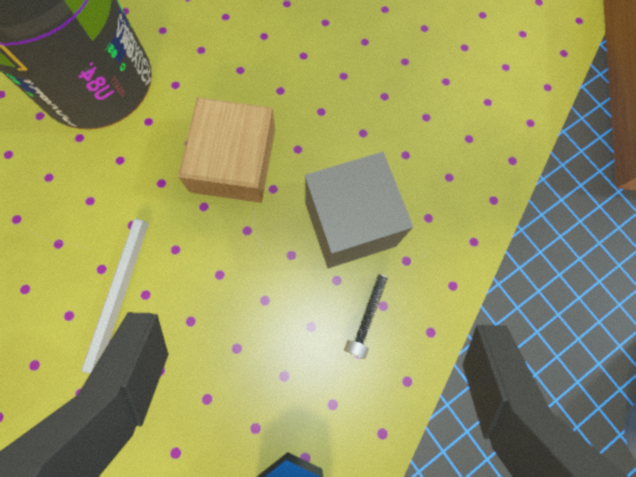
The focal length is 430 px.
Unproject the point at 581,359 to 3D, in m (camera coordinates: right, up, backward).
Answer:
(0.110, -0.051, -0.181)

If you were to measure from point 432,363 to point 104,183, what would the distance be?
0.16 m

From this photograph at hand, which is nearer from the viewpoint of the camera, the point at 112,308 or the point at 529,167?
the point at 112,308

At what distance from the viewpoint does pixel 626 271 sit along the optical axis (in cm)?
19.1

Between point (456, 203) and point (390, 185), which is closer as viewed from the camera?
point (390, 185)

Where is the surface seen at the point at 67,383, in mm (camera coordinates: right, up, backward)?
(-99, -57, -172)

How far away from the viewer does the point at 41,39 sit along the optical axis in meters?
0.14

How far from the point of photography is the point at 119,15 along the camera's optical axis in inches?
6.62

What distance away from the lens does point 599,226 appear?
0.20 m

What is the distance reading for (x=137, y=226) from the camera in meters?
0.18

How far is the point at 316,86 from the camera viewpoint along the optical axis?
0.21 m

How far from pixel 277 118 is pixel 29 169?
11.3cm

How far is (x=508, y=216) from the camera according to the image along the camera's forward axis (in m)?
0.20

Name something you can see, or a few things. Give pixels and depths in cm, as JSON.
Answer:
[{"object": "block", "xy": [355, 209], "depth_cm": 16.0}, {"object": "bolt", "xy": [367, 319], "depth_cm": 17.6}]

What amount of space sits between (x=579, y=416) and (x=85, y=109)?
0.24 metres

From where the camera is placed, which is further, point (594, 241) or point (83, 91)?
point (594, 241)

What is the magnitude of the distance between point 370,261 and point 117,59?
131 millimetres

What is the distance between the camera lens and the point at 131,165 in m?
0.20
